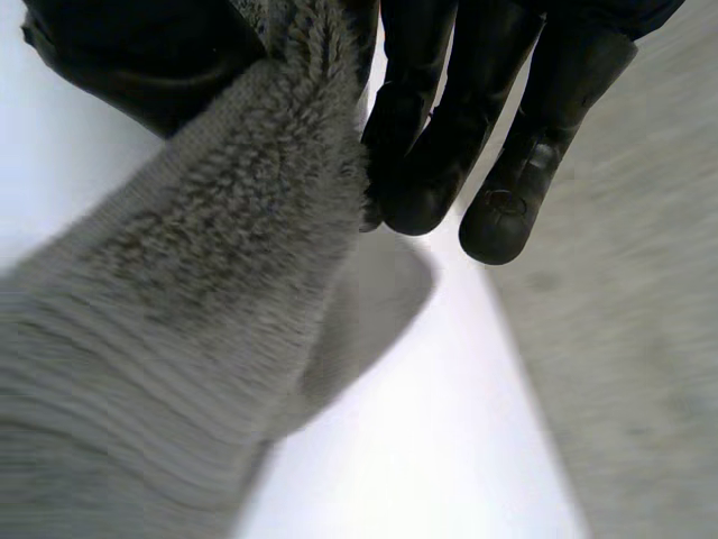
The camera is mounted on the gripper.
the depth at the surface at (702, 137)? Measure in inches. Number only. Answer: 19.1
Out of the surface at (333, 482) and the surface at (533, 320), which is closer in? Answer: surface at (333, 482)
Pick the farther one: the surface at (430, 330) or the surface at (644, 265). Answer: surface at (644, 265)
